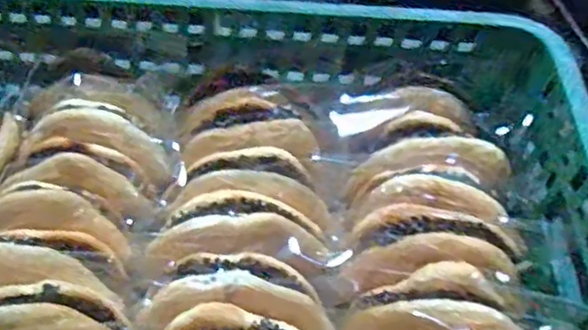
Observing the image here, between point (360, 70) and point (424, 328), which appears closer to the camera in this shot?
point (424, 328)

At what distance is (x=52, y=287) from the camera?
456mm

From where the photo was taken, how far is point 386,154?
1.963 feet

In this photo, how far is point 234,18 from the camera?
613 millimetres

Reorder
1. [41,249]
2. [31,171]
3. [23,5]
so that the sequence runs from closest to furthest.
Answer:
1. [41,249]
2. [31,171]
3. [23,5]

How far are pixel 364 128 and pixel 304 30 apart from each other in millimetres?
107

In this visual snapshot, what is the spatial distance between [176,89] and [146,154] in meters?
0.084

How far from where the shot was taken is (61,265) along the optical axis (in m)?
0.486

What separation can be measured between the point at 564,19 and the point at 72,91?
860 millimetres

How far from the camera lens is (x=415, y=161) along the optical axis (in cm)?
60.2

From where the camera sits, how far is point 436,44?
2.061ft

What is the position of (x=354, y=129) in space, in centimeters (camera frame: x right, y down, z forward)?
(5.2, -3.2, 62.1)

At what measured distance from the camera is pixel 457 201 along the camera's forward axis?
0.576 m

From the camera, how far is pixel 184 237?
509mm

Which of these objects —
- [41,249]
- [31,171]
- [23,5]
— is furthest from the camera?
[23,5]

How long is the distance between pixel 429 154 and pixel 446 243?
0.314 ft

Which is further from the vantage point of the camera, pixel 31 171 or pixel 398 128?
pixel 398 128

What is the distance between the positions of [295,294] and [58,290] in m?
0.184

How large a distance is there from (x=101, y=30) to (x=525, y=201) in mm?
409

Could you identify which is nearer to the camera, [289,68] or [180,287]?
[180,287]

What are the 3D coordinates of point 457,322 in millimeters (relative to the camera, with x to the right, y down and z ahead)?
(114, 115, 489)

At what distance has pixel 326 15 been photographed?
61.3 cm

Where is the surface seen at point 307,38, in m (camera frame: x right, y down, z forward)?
(0.009, -0.117, 0.624)
